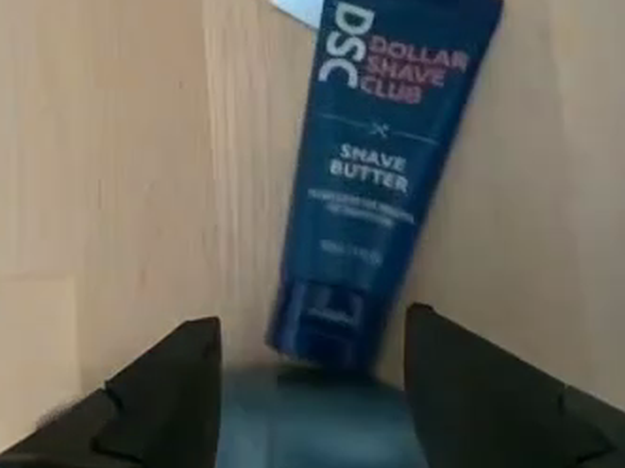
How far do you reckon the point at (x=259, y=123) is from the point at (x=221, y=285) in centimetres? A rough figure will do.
5
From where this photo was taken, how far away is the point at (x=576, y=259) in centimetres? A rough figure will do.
16
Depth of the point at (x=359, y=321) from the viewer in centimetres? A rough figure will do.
14
